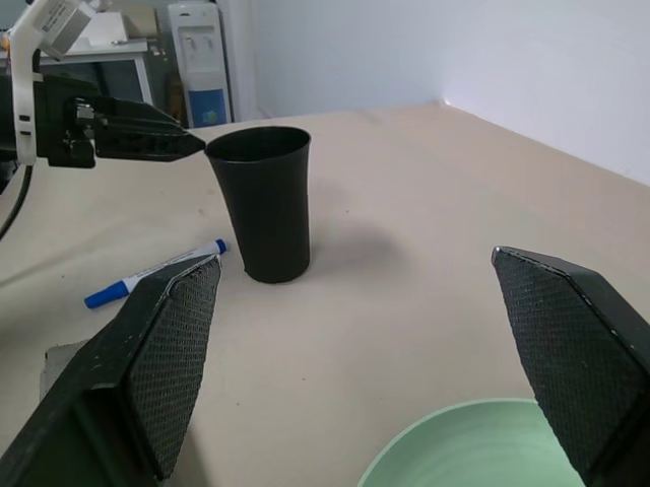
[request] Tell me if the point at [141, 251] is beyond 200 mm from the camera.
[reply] yes
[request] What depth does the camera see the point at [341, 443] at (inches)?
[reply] About 8.4 in from the camera.
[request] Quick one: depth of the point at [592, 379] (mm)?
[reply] That's 66 mm.
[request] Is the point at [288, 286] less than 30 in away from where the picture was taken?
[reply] yes
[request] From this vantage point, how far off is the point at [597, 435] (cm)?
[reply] Maybe 6.5 cm.
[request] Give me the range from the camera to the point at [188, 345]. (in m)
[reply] Close to 0.079 m.
